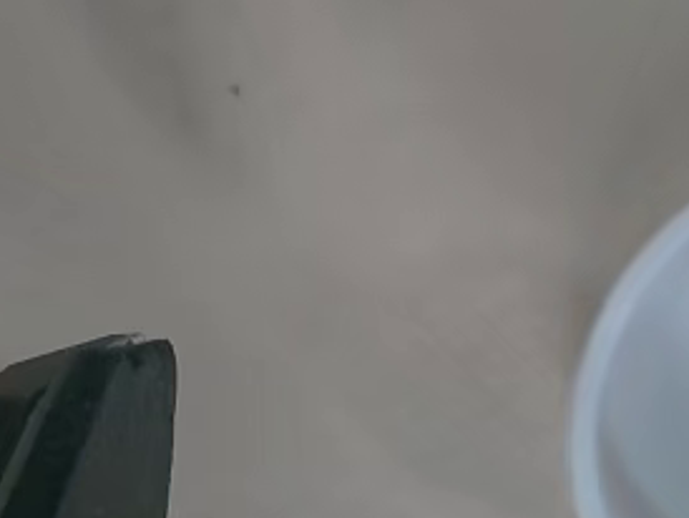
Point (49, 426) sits 2.9 inches from the camera.
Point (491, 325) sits 4.6 inches from the camera.
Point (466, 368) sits 4.6 inches from the camera.
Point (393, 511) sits 4.8 inches from the camera.
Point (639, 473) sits 4.5 inches from the camera.
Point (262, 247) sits 4.8 inches from the camera.
